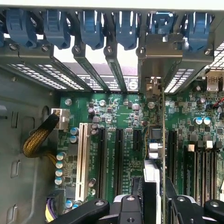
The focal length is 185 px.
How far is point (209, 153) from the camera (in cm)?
20.9
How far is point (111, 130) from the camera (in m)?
0.221
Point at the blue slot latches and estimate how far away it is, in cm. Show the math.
Position in the image: (91, 28)
Edges: (80, 31), (101, 28)
Size in the image = √((101 - 80)² + (31 - 28)²) = 21 px
Actual size ≈ 1.2 cm
Distance = focal length × actual size / size in the image = 185 × 1.2 / 21 = 10.6 cm
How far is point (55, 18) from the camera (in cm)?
10.1
